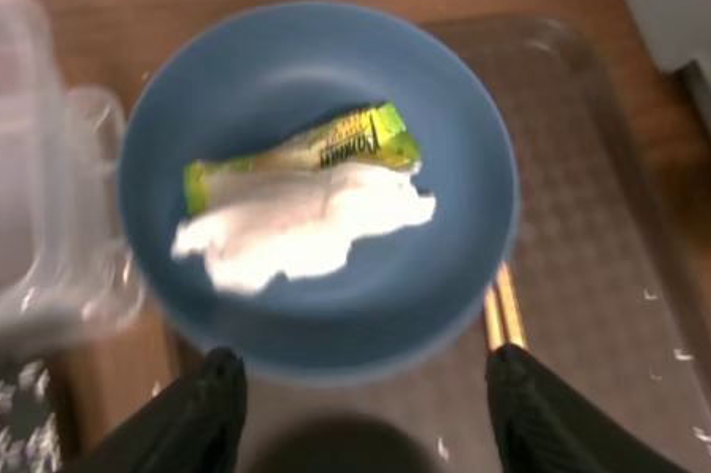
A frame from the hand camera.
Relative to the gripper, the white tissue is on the left.
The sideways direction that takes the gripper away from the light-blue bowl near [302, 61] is right.
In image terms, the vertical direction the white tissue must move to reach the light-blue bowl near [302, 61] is up.
